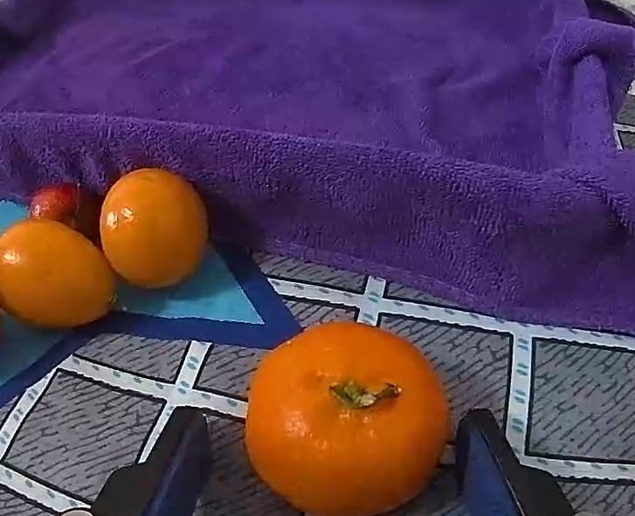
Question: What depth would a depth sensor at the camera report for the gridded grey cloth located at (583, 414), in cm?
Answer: around 11.9 centimetres

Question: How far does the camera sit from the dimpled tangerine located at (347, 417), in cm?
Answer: around 9.4 centimetres

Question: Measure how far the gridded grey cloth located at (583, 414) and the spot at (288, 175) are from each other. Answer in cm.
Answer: around 9.9 centimetres

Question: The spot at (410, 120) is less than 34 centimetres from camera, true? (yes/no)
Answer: yes

